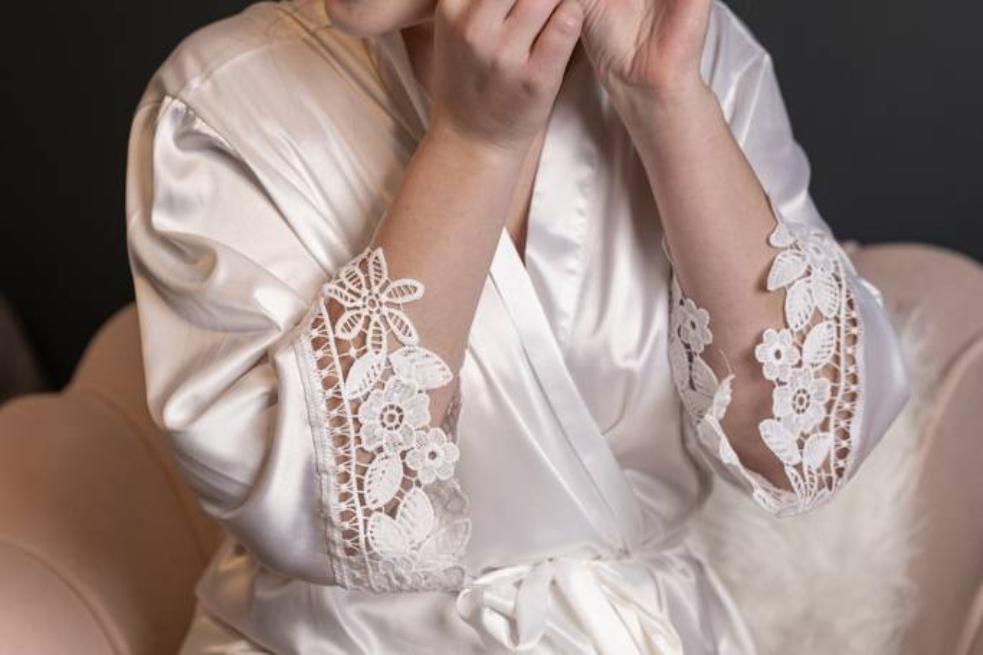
With the gripper opened to 0.1 m, will the robe lapel @ column 533, row 311 fit between the fingers? Return a boolean. Answer: true
Let's figure out how wide the robe sleeve @ column 287, row 375 is. Measure in metres. Digits only. Answer: 0.17
Determine the physical width of the lace trim @ column 384, row 436. Measure in metres. Digits only. Answer: 0.08
Based on this photo, what's the distance between the robe sleeve @ column 287, row 375 and the lace trim @ column 384, row 436, in metres? Digits only. Answer: 0.07
